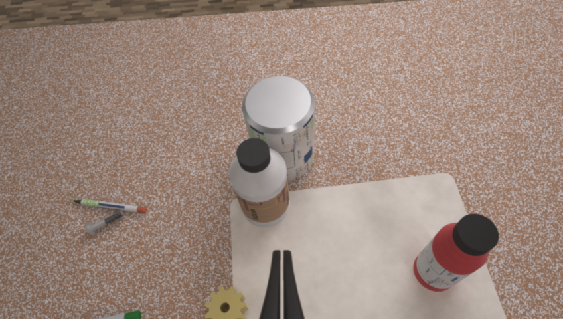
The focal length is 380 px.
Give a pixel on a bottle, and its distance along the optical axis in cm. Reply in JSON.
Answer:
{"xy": [260, 183], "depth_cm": 35.4}

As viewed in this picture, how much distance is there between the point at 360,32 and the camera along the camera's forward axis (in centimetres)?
57.9

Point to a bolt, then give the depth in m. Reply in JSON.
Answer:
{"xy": [103, 222], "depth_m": 0.436}

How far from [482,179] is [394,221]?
120 mm

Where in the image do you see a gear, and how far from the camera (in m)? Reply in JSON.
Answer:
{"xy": [224, 302], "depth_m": 0.374}

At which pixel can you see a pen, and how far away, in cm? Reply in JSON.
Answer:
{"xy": [111, 205], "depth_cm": 45.0}

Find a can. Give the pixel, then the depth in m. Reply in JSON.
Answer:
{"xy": [283, 120], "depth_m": 0.369}

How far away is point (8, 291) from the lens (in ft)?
1.358

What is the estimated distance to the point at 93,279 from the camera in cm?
41.5

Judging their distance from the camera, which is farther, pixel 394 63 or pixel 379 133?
pixel 394 63

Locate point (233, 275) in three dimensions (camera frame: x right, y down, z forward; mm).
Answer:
(-51, 124, 406)

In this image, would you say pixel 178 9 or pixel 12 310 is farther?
pixel 178 9

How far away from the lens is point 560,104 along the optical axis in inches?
19.27

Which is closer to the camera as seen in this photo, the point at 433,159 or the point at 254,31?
the point at 433,159

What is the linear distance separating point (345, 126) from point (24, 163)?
42.2cm

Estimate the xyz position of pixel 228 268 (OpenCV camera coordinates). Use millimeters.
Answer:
(-58, 117, 411)

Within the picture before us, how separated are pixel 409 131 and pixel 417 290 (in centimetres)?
19.6

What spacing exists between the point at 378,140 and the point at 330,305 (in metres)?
0.209

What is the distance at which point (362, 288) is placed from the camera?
39.2 centimetres

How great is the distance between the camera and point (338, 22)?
59.2 centimetres

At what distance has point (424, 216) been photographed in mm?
426

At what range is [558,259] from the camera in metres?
0.394
